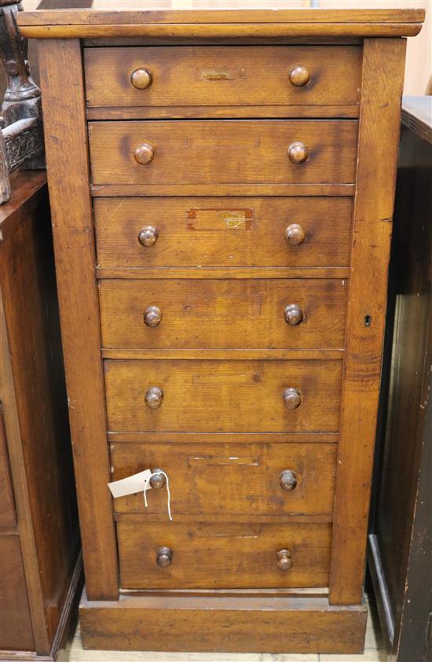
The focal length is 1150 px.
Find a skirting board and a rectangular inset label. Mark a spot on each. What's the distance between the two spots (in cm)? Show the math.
Skirting board: pixel (223, 625), depth ~ 221.3 cm
Rectangular inset label: pixel (220, 74), depth ~ 182.7 cm
Difference across the image ~ 97.0 cm
Depth difference = 221.3 - 182.7 = 38.6 cm
Distance = sqrt(difference across the image**2 + depth difference**2) = sqrt(97.0**2 + 38.6**2) = 104.4 cm
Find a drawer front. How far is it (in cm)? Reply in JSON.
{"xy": [221, 76], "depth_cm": 182.8}
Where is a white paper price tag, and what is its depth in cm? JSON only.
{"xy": [131, 484], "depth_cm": 210.0}
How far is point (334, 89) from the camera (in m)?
1.83
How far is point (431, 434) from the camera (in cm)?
187.4
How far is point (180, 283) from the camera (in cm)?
195.7
